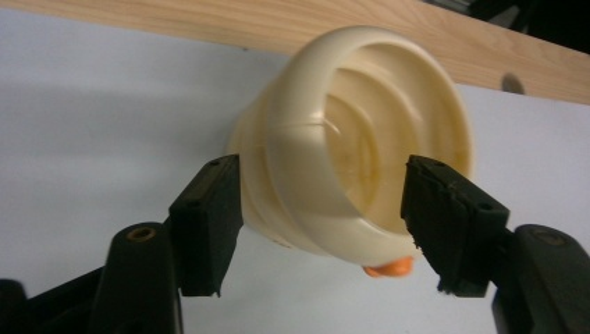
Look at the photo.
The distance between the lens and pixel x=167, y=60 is 18.2 cm.
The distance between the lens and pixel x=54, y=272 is 14.7 cm.
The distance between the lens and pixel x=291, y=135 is 10.7 cm.
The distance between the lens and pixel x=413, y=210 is 9.8 cm.
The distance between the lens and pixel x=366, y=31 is 12.3 cm.
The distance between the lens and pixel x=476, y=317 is 26.3 cm.
